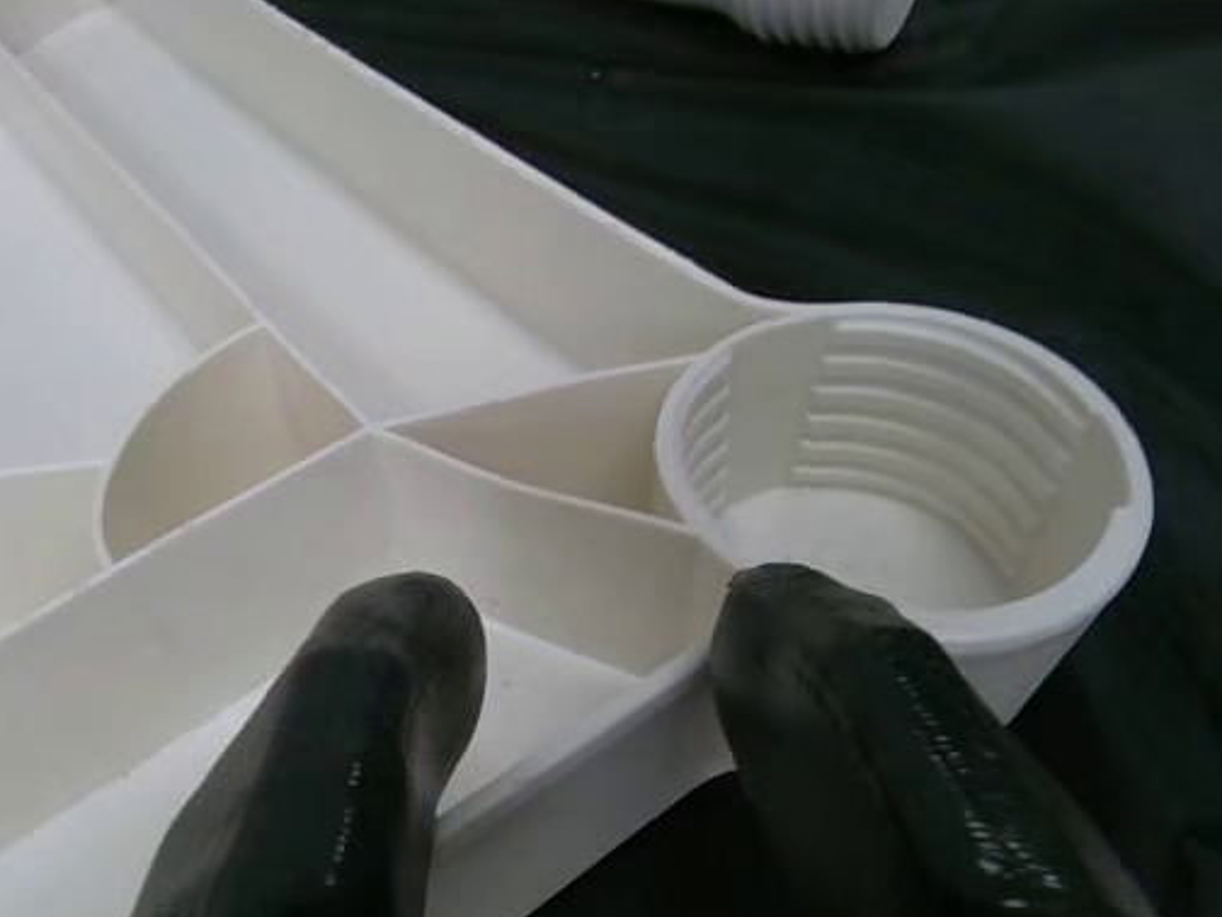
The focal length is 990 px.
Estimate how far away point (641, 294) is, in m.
0.147
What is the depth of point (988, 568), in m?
0.127
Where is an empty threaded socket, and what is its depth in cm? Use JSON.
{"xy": [910, 486], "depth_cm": 13.3}
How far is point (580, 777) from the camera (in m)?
0.094
